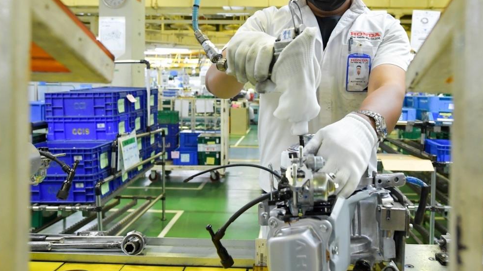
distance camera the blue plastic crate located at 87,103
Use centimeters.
The depth is 221.8 cm.
